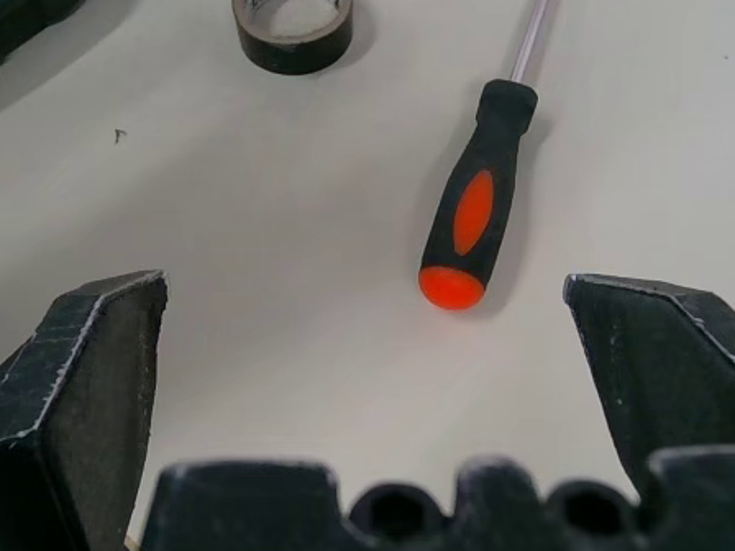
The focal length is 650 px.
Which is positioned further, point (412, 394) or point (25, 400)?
point (412, 394)

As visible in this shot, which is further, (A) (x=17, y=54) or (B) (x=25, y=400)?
(A) (x=17, y=54)

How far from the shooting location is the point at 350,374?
8.82 inches

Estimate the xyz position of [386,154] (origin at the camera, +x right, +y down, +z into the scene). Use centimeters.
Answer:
(0.8, -4.8, 25.9)

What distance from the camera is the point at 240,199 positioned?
0.821 ft

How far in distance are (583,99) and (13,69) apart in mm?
238

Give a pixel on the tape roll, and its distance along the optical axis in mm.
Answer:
(294, 9), 281 mm

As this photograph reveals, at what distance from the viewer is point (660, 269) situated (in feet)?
0.778

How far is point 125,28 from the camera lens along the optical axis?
0.924 feet

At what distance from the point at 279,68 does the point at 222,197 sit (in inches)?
2.46

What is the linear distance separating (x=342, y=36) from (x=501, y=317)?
0.432ft

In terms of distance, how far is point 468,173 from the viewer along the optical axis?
0.755 ft

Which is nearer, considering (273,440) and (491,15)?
(273,440)

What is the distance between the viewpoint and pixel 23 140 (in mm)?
258

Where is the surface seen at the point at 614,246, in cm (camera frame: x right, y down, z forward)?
(8.9, -1.1, 24.1)

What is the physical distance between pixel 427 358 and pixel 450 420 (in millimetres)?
22

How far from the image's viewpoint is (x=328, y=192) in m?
0.252

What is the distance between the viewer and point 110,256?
0.785ft
